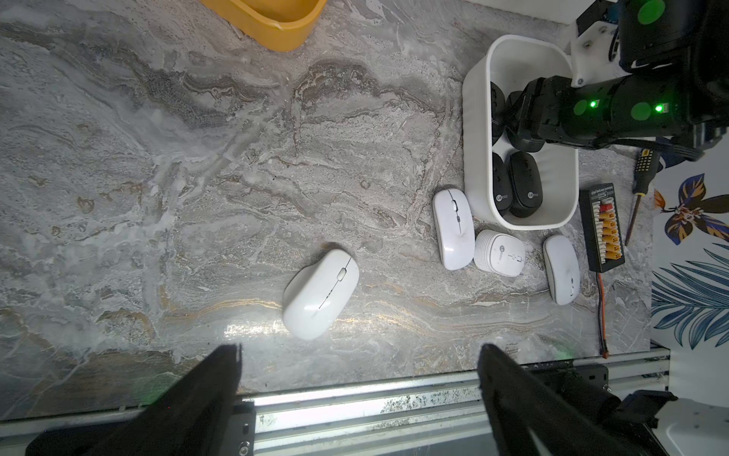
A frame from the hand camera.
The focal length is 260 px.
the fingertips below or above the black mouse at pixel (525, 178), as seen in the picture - below
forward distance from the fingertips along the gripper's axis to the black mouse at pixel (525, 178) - 31.7 centimetres
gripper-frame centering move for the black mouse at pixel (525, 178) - right by 25.8 centimetres, then down by 4.0 centimetres
